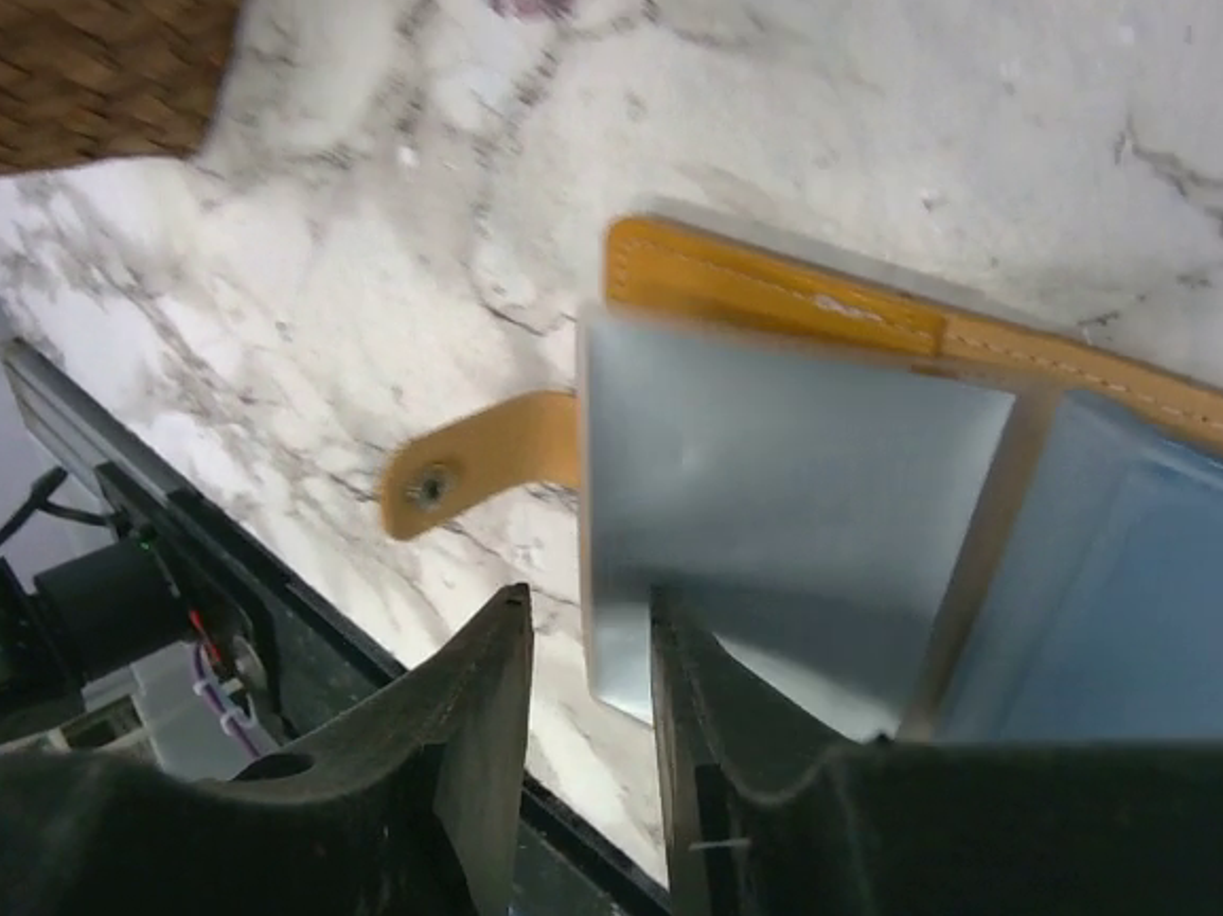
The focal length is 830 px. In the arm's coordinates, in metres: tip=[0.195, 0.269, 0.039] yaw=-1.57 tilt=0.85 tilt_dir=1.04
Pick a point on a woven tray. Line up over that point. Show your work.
Woven tray: at (56, 73)
Spot straight below the gripper: (616, 590)
Gap right in the picture ≈ -0.149 m
Gap up in the picture ≈ 0.088 m
Picture right, in the arm's axes = (cos(yaw), sin(yaw)) = (cos(-1.57), sin(-1.57)) = (0.001, -1.000)
Picture up, in the arm's axes = (-sin(yaw), cos(yaw)) = (1.000, 0.001)
Move = gap right × picture right + gap up × picture up = -0.149 × (0.001, -1.000) + 0.088 × (1.000, 0.001) = (0.088, 0.149) m
Goal = tip + move = (0.195, 0.269) + (0.088, 0.149) = (0.283, 0.418) m
Length of the move = √(0.088² + 0.149²) = 0.173 m
Lined up before moving (within 0.02 m)? 0.173 ≥ 0.02, so no
